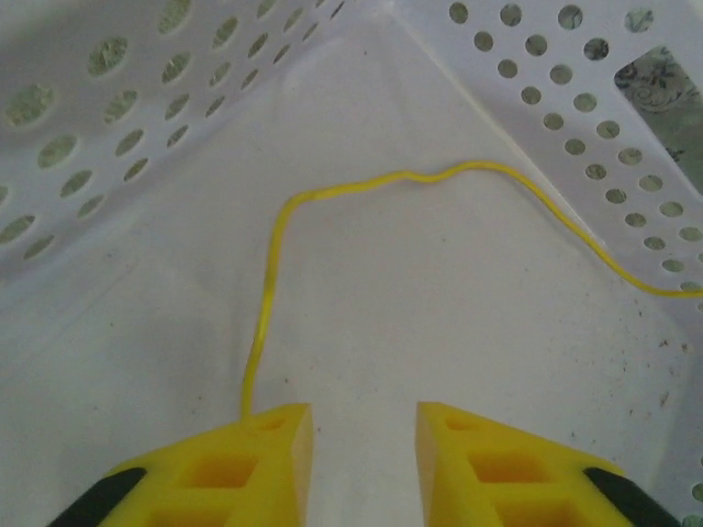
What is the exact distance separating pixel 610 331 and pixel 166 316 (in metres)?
0.188

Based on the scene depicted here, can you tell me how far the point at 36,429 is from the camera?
0.110m

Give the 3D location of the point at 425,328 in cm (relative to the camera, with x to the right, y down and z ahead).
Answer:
(2.5, 2.4, 16.0)

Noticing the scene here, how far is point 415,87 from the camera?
0.582ft

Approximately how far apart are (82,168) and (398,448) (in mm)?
124

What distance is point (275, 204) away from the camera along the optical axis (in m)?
0.145

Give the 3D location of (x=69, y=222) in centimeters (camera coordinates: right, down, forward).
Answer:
(-6.9, -1.0, 10.2)

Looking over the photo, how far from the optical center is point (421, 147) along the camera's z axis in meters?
0.173

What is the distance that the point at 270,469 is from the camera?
0.064 m

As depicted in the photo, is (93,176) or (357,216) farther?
(357,216)

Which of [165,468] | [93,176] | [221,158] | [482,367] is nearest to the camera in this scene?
[165,468]

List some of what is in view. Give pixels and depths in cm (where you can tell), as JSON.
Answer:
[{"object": "yellow cable", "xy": [439, 176]}, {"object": "lavender basket", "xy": [132, 109], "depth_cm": 8.9}]

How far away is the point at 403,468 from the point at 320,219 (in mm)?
91

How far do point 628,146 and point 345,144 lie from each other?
0.373 ft

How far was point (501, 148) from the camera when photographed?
0.623 feet

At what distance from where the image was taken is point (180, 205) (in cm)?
13.3

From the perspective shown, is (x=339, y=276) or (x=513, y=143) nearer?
(x=339, y=276)

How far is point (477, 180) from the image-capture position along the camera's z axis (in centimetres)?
18.2
